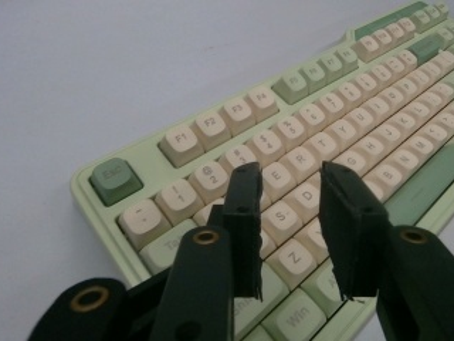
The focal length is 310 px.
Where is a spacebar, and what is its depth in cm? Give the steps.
Position in the image: (407, 205)
Edge pixels: (417, 173), (438, 194)
Apparent span = sqrt((438 - 417)**2 + (194 - 173)**2) = 30 px
Actual span ~ 1.6 cm
Depth = focal length * actual span / apparent span = 310 * 1.6 / 30 = 16.5 cm
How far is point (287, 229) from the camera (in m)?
0.147
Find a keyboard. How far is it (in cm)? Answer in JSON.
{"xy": [409, 105], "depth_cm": 21.4}
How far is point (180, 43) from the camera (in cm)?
27.9
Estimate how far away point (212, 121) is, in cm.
17.2
